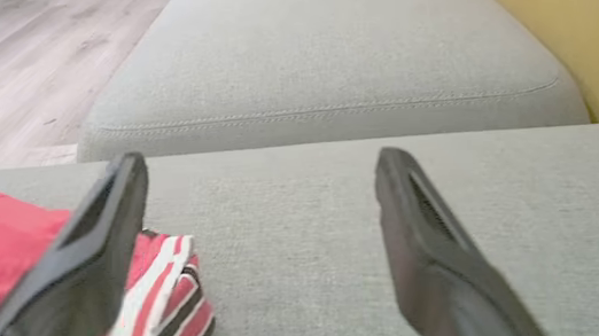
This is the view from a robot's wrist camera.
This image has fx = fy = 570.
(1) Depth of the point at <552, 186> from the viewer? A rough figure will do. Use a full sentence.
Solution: Along the camera's viewing axis, the point at <552, 186> is 35 centimetres out.
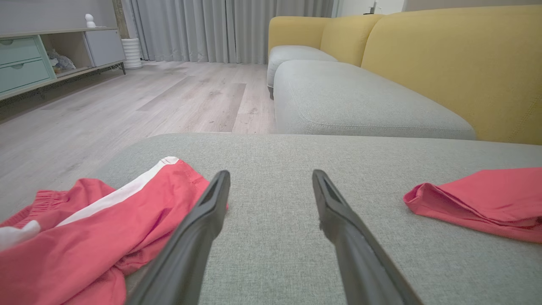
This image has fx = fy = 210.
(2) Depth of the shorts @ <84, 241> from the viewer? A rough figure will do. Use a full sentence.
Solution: Along the camera's viewing axis, the shorts @ <84, 241> is 17 centimetres out.
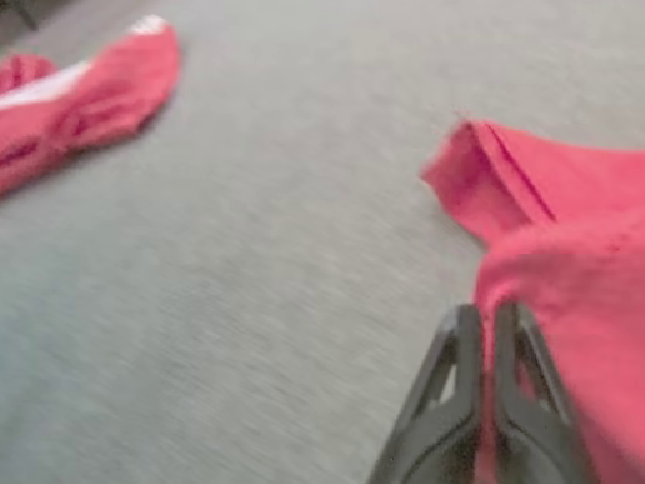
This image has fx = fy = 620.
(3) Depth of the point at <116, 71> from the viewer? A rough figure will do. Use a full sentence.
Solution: Along the camera's viewing axis, the point at <116, 71> is 40 centimetres out.
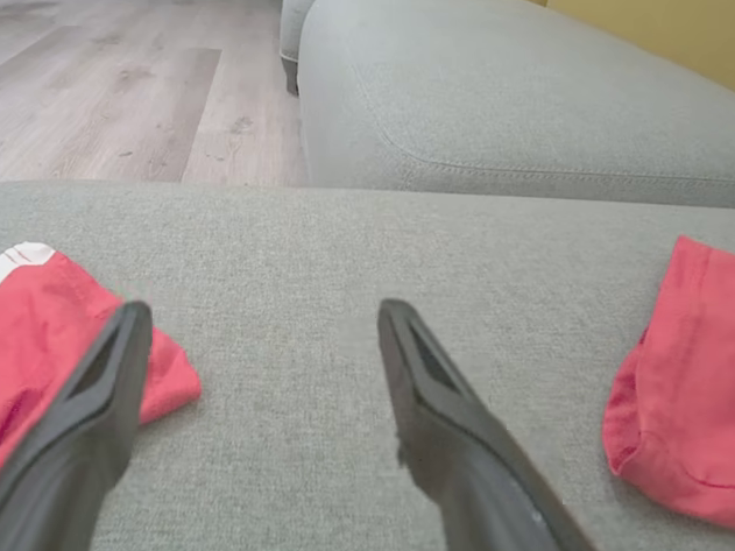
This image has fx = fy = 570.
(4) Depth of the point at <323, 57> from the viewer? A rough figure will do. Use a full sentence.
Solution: Along the camera's viewing axis, the point at <323, 57> is 104 centimetres out.
